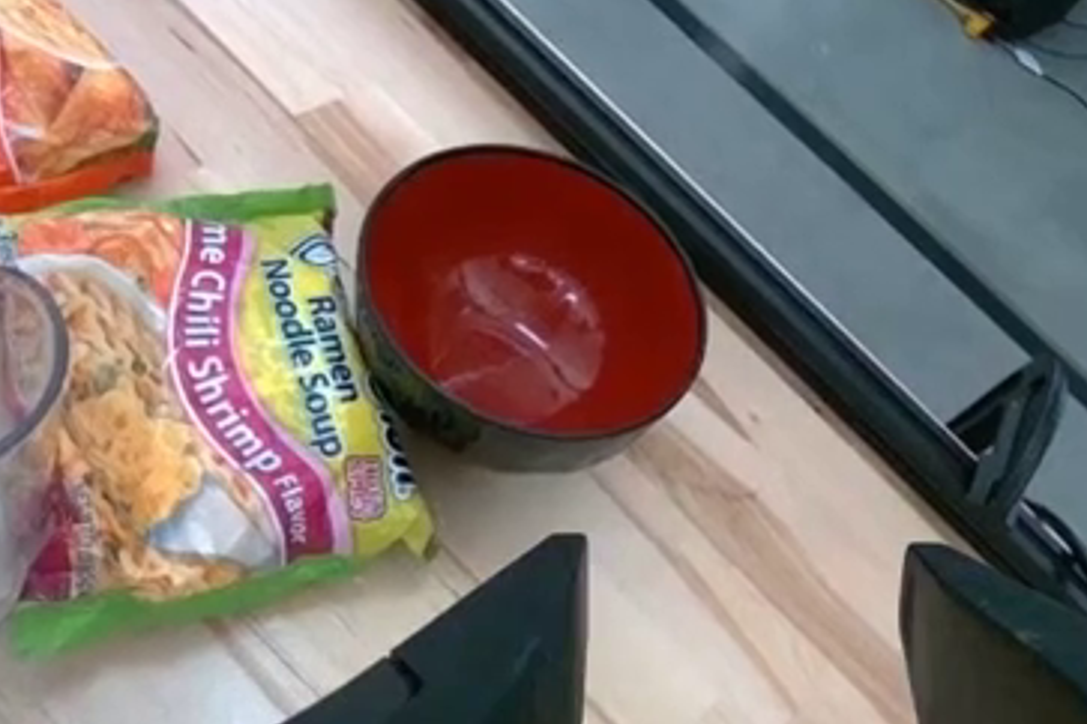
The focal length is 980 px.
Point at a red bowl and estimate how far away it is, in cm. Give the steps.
Position in the image: (525, 306)
Opposite edges: (383, 187), (652, 425)
Size in the image = √((652 - 383)² + (425 - 187)²) = 359 px
True size ≈ 11.4 cm
Depth = focal length · true size / size in the image = 980 · 11.4 / 359 = 31.1 cm
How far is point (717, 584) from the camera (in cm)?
36.4
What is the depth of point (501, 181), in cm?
33.9
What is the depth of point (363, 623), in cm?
30.3
